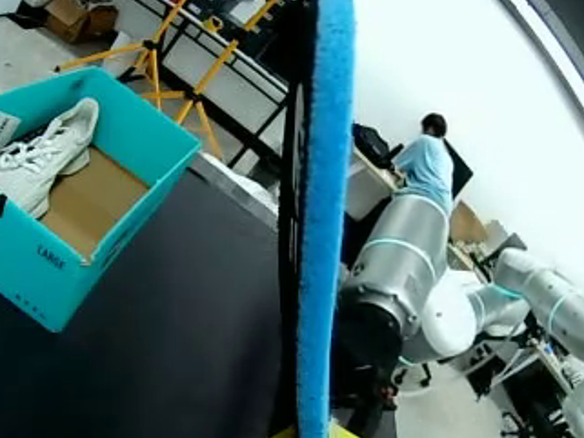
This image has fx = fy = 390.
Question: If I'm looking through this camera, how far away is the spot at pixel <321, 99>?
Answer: 0.06m

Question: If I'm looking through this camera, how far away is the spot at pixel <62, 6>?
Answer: 2.30m

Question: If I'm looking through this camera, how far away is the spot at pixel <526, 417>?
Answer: 3.10m

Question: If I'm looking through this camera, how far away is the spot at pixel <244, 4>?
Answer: 2.58m

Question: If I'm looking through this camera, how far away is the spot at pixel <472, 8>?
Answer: 2.50m

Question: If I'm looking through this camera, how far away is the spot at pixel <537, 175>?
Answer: 2.99m

